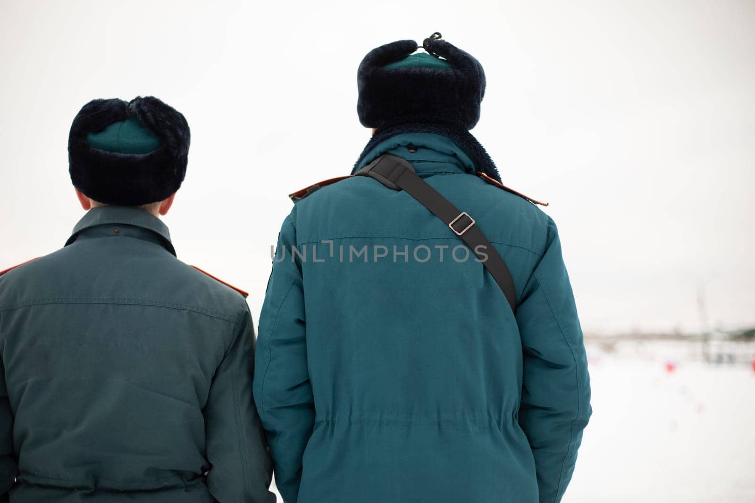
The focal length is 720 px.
- the green hat crown at 124,138 depth from viewpoint: 1.4 meters
- the jacket collar at 436,131 distance from viewpoint: 1.4 meters
